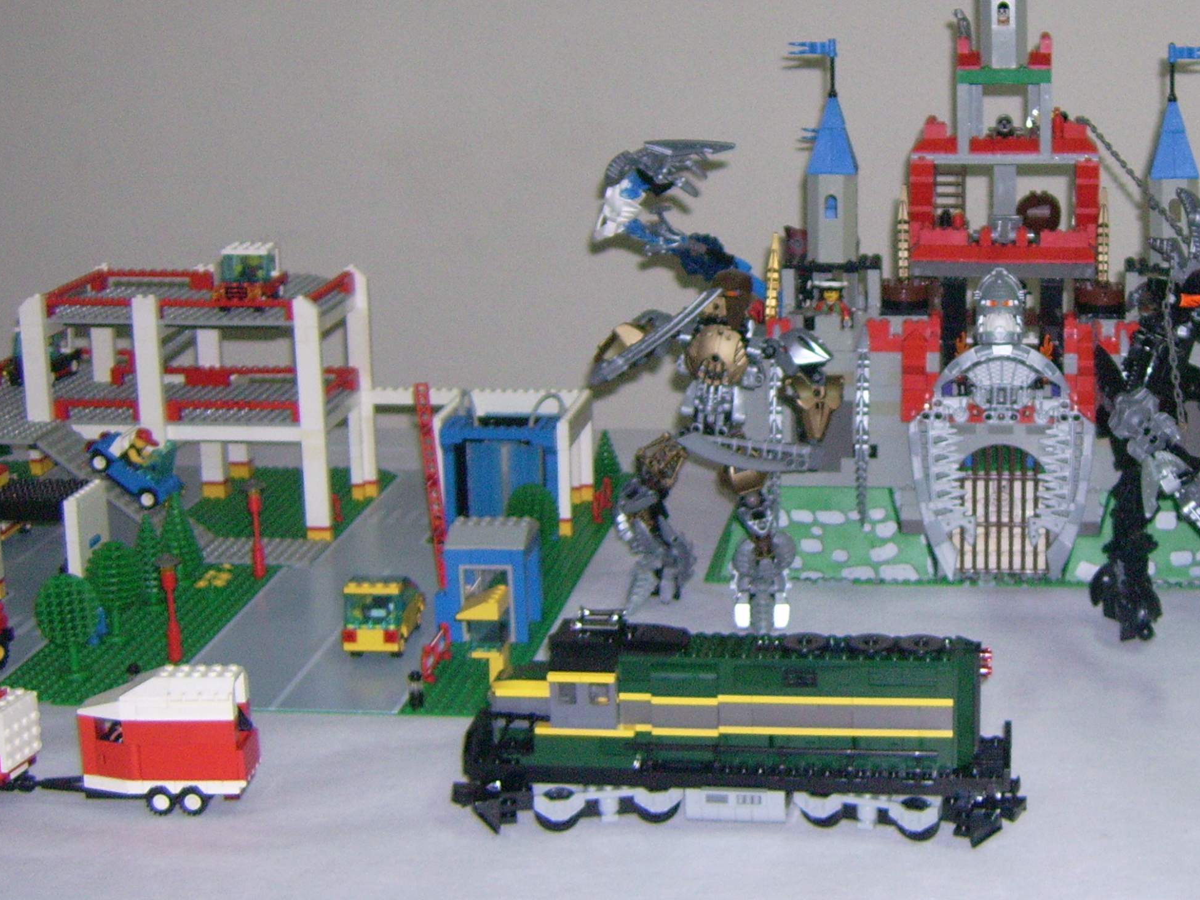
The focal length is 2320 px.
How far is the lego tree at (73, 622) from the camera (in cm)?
130.8
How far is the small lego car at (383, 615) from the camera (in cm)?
138.3
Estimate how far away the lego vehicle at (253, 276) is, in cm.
162.0
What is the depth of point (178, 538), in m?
1.473
